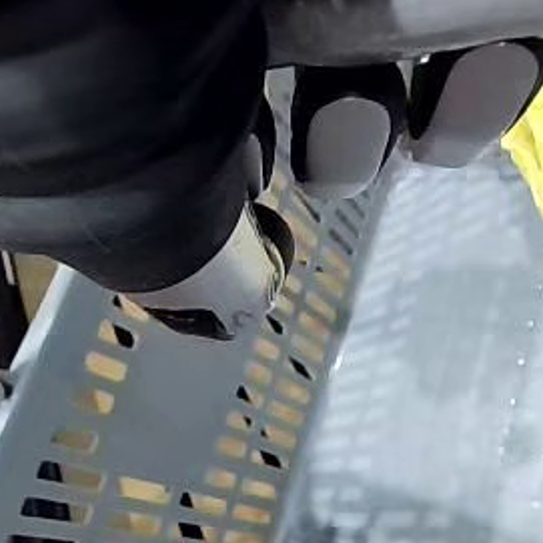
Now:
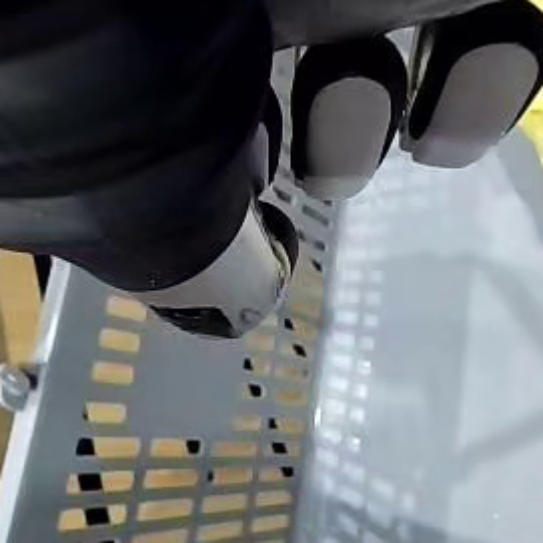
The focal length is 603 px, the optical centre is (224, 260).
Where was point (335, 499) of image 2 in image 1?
[464, 520]
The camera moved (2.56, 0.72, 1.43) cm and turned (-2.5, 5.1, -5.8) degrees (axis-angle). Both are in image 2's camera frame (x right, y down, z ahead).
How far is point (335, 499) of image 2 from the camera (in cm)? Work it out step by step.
Match in image 1: (464, 520)
Lens distortion: small
With the camera's turn undone = (464, 520) rotated by (2.5, -5.1, 5.8) degrees = (376, 502)
Parallax in x = 376 - 335 = 41 px
Pixels from centre = 376 - 224 = 152 px
Depth = (focal length × move right - pixels from centre × move ahead) / parallax = (603 × 2.56 - 152 × 1.43) / 41 = (1543.68 - 217.36) / 41 = 1326.32 / 41 = 32.3 cm
